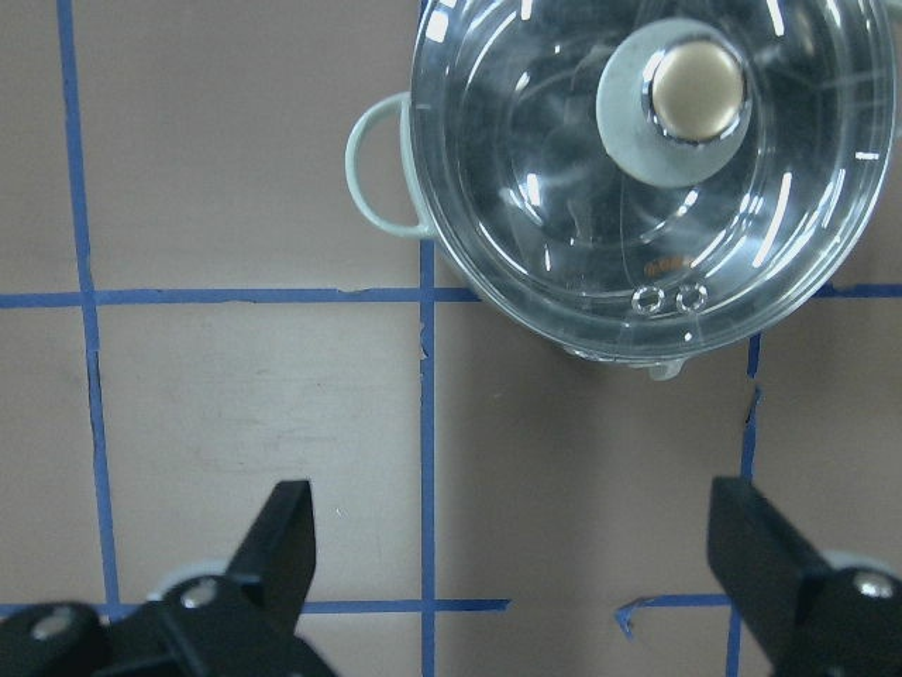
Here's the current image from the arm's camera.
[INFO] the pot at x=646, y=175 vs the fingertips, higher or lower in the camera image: higher
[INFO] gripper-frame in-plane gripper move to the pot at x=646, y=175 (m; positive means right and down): [0.064, -0.080]
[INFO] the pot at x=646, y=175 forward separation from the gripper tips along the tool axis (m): 0.145
